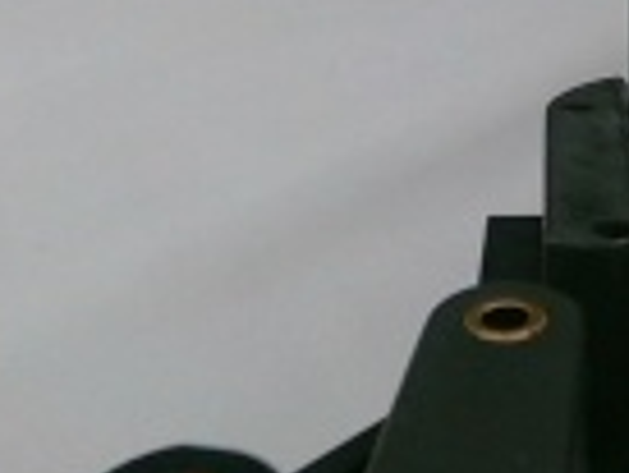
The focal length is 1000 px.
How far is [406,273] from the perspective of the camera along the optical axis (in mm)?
196

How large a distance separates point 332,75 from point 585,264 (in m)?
0.18

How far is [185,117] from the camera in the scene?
0.24 meters

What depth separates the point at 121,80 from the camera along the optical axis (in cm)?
25.5

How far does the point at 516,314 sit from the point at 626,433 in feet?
0.05

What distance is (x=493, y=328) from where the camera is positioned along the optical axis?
0.244 ft

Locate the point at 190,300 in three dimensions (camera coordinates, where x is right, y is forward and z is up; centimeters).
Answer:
(-2.1, 19.4, -1.1)

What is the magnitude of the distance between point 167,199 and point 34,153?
3.4 cm

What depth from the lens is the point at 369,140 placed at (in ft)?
0.76

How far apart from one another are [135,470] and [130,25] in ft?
0.74

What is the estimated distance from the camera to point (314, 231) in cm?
20.7

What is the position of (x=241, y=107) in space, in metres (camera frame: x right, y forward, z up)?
(-0.016, 0.243, 0.031)

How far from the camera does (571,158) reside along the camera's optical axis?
9.0 centimetres

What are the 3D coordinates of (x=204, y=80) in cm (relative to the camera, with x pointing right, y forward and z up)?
(-2.5, 25.4, 3.8)

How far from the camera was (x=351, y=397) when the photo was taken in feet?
0.57

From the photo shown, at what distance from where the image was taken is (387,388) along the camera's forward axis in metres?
0.17
